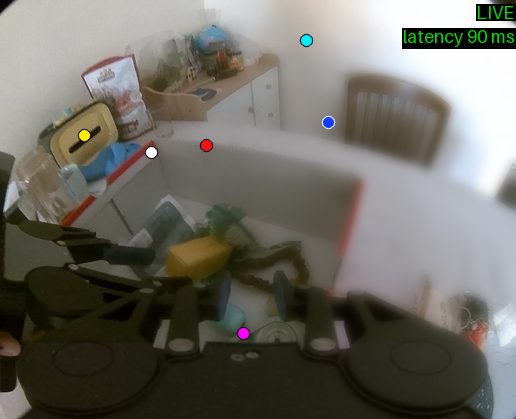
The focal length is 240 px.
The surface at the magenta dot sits 0.217 m from the camera.
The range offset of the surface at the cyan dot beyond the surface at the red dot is 0.514 m.
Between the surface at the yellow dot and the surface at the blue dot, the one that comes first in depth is the surface at the yellow dot.
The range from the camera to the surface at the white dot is 0.304 m.
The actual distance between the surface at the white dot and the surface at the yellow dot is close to 0.292 m.
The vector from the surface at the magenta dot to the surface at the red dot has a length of 0.215 m.
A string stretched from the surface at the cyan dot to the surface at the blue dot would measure 0.407 m.
